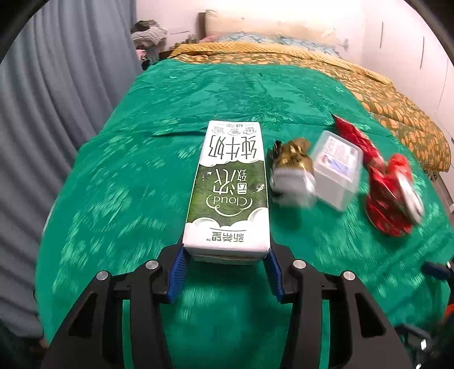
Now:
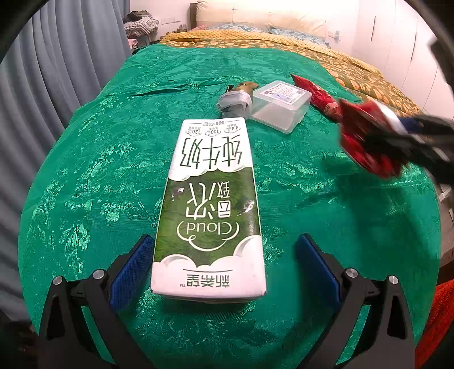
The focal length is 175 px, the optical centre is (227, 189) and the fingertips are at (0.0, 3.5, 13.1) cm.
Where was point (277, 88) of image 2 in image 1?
[331, 148]
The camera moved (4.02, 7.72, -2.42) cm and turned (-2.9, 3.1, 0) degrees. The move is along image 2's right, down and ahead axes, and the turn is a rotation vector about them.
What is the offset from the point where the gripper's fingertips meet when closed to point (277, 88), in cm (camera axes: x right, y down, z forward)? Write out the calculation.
In image 1: (331, 148)
Lens distortion: too large to triangulate
Depth by eye ≈ 19.1 cm
Right of the camera ≈ 6.6 cm
Down from the camera ≈ -13.1 cm
From the fingertips = (right, down, depth) - fingertips = (6.6, -13.1, 19.1) - (0.0, 3.5, 13.1) = (6.6, -16.6, 6.0) cm
Between the fingers? no
